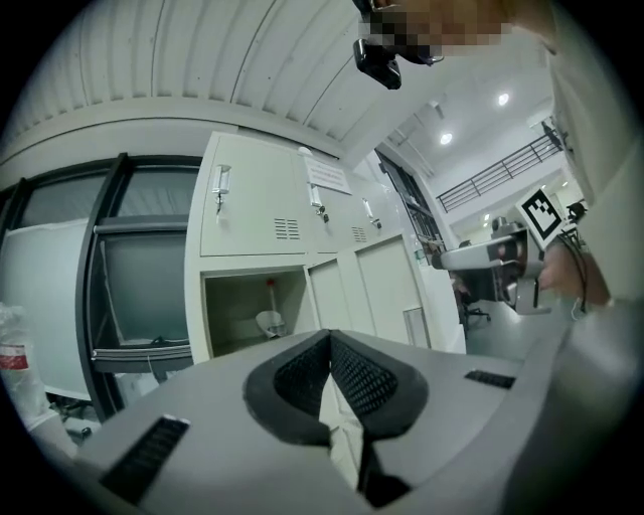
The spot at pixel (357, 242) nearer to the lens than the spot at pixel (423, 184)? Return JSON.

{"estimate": true}

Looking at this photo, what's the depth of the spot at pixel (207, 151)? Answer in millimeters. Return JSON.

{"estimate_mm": 332}

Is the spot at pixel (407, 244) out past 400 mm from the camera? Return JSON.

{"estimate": false}

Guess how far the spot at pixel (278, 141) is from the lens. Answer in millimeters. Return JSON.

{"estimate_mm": 1168}

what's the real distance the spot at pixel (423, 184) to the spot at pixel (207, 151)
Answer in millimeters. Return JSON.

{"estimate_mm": 6575}

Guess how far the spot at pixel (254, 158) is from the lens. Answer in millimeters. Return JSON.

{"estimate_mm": 416}

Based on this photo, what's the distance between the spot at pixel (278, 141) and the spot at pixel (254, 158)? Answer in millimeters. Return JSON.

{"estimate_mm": 1081}

